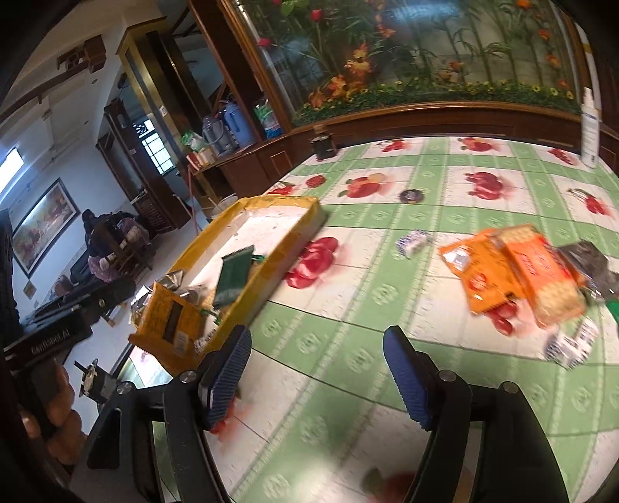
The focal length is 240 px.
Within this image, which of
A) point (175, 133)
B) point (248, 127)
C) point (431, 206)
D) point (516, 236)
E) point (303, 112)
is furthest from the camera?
point (175, 133)

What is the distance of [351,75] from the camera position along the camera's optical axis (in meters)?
0.913

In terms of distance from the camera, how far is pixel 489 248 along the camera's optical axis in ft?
0.586

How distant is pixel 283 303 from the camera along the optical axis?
0.842ft

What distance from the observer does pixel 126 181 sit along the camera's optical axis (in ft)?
10.754

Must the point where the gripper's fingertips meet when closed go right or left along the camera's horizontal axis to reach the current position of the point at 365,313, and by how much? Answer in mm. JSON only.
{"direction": "right", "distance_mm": 43}

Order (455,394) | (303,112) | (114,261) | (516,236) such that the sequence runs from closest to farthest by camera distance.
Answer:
(455,394) < (516,236) < (303,112) < (114,261)

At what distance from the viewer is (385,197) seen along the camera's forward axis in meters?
0.334

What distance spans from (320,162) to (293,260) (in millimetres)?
366

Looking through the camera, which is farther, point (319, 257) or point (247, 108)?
point (247, 108)

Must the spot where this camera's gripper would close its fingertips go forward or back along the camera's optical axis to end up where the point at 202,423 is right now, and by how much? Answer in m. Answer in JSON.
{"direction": "back", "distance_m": 0.071}

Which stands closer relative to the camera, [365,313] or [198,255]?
[365,313]

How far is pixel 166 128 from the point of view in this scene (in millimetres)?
1584

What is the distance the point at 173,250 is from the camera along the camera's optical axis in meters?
2.695

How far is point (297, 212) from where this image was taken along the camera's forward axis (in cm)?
36.6

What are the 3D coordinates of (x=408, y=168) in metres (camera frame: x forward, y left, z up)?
(0.379, -0.166, 0.176)

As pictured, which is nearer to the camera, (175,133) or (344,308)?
(344,308)

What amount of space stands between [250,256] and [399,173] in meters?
0.285

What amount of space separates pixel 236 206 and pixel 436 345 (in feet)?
1.273

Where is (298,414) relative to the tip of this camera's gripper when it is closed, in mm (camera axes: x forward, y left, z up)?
(32, 15, -80)

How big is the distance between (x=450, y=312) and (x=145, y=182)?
12.900 ft

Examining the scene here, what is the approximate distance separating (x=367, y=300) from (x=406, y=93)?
1191 mm

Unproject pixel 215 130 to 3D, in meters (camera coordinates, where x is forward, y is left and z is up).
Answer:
(1.381, 0.714, 0.963)

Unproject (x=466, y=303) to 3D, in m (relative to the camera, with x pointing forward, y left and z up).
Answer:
(0.172, -0.128, -0.032)

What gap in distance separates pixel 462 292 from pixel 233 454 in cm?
24.2

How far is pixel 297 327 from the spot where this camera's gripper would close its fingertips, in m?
0.101

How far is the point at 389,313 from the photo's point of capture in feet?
0.653
